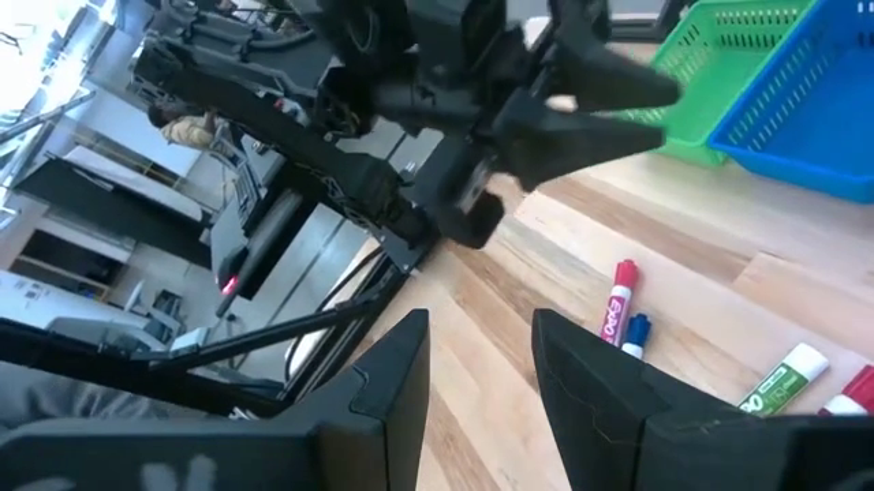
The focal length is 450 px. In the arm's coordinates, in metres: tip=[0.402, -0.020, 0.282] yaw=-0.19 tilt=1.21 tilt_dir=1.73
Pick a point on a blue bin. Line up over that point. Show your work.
Blue bin: pixel (794, 131)
Where the gripper would land: below the picture
Offset right in the picture ≈ 0.133 m
Offset up in the picture ≈ 0.257 m
Picture right, in the arm's axes = (cos(yaw), sin(yaw)) = (cos(-0.19), sin(-0.19)) = (0.982, -0.189)
Picture up, in the arm's axes = (-sin(yaw), cos(yaw)) = (0.189, 0.982)
Move = offset right × picture right + offset up × picture up = 0.133 × (0.982, -0.189) + 0.257 × (0.189, 0.982) = (0.179, 0.227) m
New position = tip + move = (0.402, -0.020) + (0.179, 0.227) = (0.581, 0.207) m
Length of the move = √(0.179² + 0.227²) = 0.289 m
Lined up to begin with (within 0.02 m)? 0.289 ≥ 0.02, so no
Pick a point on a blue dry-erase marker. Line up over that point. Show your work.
Blue dry-erase marker: pixel (638, 322)
Where the gripper would land: below the picture
Offset right in the picture ≈ -0.037 m
Offset up in the picture ≈ 0.141 m
Picture right, in the arm's axes = (cos(yaw), sin(yaw)) = (cos(-0.19), sin(-0.19)) = (0.982, -0.189)
Picture up, in the arm's axes = (-sin(yaw), cos(yaw)) = (0.189, 0.982)
Move = offset right × picture right + offset up × picture up = -0.037 × (0.982, -0.189) + 0.141 × (0.189, 0.982) = (-0.010, 0.145) m
New position = tip + move = (0.402, -0.020) + (-0.010, 0.145) = (0.392, 0.125) m
Length of the move = √((-0.010)² + 0.145²) = 0.145 m
Lined up to begin with (within 0.02 m)? 0.145 ≥ 0.02, so no
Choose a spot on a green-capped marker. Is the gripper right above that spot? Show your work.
Green-capped marker: pixel (802, 366)
Where the gripper would land: below the picture
Offset right in the picture ≈ 0.052 m
Offset up in the picture ≈ 0.071 m
Picture right, in the arm's axes = (cos(yaw), sin(yaw)) = (cos(-0.19), sin(-0.19)) = (0.982, -0.189)
Picture up, in the arm's axes = (-sin(yaw), cos(yaw)) = (0.189, 0.982)
Move = offset right × picture right + offset up × picture up = 0.052 × (0.982, -0.189) + 0.071 × (0.189, 0.982) = (0.064, 0.060) m
New position = tip + move = (0.402, -0.020) + (0.064, 0.060) = (0.466, 0.040) m
Length of the move = √(0.064² + 0.060²) = 0.088 m
Lined up (within 0.02 m)? 0.088 ≥ 0.02, so no
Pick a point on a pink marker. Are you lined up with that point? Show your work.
Pink marker: pixel (626, 270)
Where the gripper would land: below the picture
Offset right in the picture ≈ -0.032 m
Offset up in the picture ≈ 0.192 m
Picture right, in the arm's axes = (cos(yaw), sin(yaw)) = (cos(-0.19), sin(-0.19)) = (0.982, -0.189)
Picture up, in the arm's axes = (-sin(yaw), cos(yaw)) = (0.189, 0.982)
Move = offset right × picture right + offset up × picture up = -0.032 × (0.982, -0.189) + 0.192 × (0.189, 0.982) = (0.005, 0.195) m
New position = tip + move = (0.402, -0.020) + (0.005, 0.195) = (0.407, 0.175) m
Length of the move = √(0.005² + 0.195²) = 0.195 m
Lined up (within 0.02 m)? 0.195 ≥ 0.02, so no
